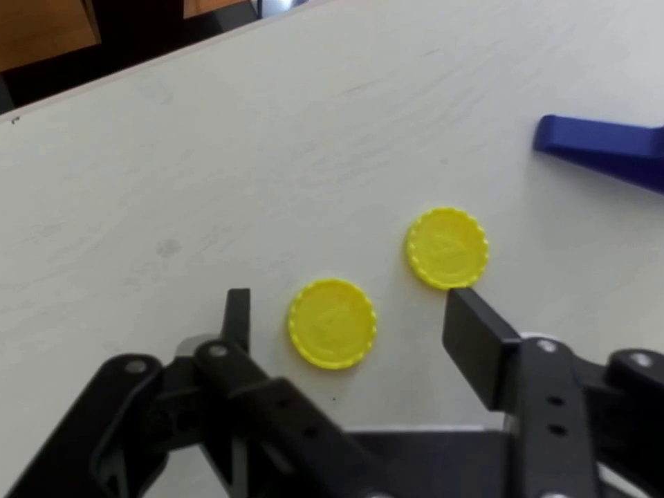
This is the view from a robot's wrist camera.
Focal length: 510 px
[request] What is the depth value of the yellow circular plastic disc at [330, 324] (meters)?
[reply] Close to 0.184 m.
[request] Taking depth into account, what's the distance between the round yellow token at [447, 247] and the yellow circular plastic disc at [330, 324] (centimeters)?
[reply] I'd say 5.5 cm.
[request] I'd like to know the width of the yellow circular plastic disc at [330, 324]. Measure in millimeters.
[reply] It measures about 32 mm.
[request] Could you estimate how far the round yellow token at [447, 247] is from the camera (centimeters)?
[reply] Close to 19.5 cm.
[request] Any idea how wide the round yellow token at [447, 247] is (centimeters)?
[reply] Somewhere near 3.3 cm.
